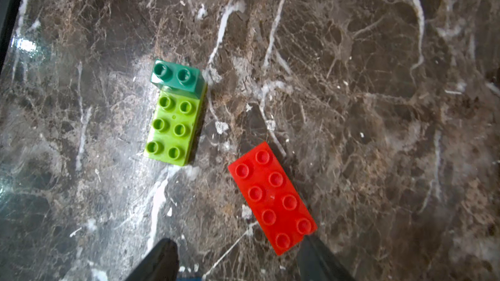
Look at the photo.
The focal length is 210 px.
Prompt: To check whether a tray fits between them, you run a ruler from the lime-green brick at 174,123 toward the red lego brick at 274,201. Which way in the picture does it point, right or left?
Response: Right.

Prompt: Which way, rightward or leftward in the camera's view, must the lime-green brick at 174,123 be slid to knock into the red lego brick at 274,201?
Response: Rightward.

